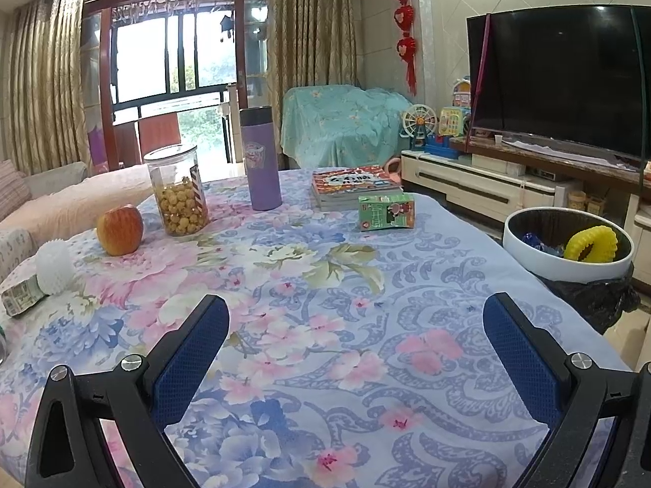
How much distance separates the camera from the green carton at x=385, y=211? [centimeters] Close to 45.8 cm.
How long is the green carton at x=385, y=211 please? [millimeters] My estimate is 83 mm.
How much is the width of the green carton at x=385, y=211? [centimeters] It's about 4.9 cm across.
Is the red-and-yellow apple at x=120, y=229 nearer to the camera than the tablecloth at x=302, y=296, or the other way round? the tablecloth
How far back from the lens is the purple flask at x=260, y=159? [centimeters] 52.2 cm.
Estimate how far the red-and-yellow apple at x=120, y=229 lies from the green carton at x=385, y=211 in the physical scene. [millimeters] Close to 424 mm.
